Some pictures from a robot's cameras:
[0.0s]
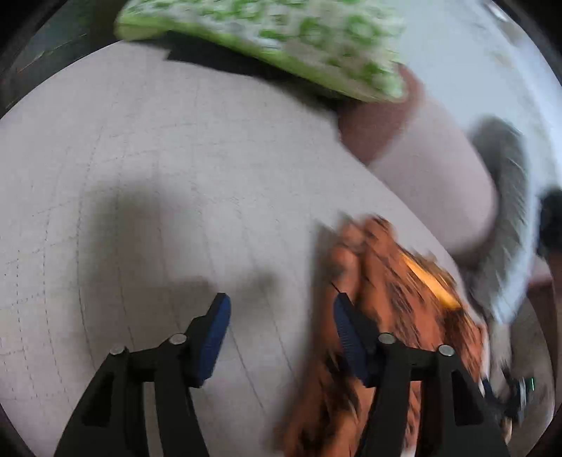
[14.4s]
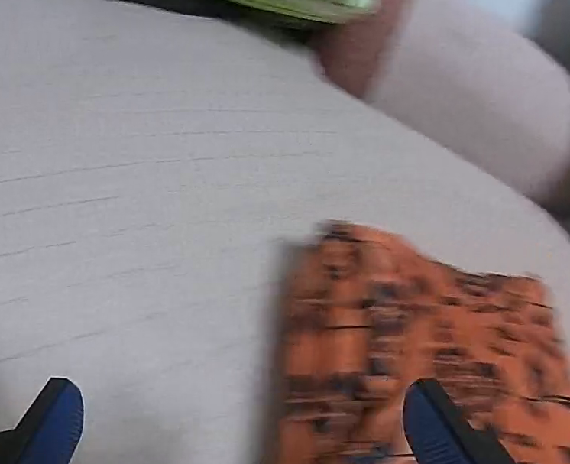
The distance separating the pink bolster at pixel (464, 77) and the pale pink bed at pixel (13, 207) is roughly 23.8 in.
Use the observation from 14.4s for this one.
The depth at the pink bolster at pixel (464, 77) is 24.8 in.
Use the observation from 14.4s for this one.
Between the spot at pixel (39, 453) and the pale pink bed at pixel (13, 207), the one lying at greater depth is the pale pink bed at pixel (13, 207).
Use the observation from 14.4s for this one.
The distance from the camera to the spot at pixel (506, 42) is 25.4 in.
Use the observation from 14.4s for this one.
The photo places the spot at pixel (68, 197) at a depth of 13.2 in.
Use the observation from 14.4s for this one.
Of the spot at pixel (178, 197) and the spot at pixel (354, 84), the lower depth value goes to the spot at pixel (178, 197).
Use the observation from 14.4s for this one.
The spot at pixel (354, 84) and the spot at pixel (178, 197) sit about 16.1 in from each other.
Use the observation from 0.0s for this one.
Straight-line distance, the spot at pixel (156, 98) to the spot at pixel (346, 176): 10.4 in.
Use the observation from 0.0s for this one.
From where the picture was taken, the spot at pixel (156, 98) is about 7.0 in away.
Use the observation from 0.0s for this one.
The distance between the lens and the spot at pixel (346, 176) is 10.9 in.
